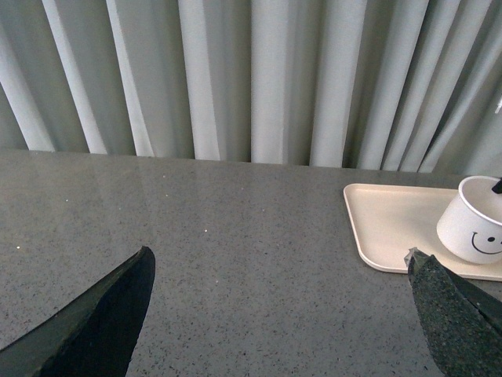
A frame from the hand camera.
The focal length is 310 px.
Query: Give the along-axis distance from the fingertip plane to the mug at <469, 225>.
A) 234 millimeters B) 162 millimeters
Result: A
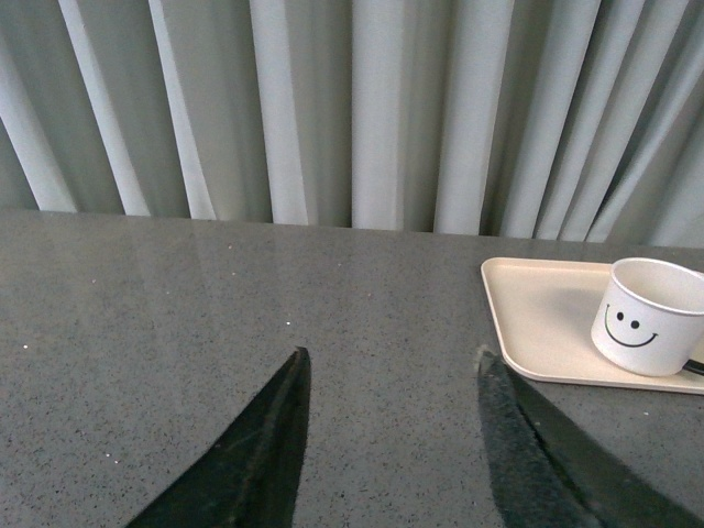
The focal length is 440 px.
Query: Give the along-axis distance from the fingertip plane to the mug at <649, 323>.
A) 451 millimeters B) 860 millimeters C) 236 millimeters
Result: C
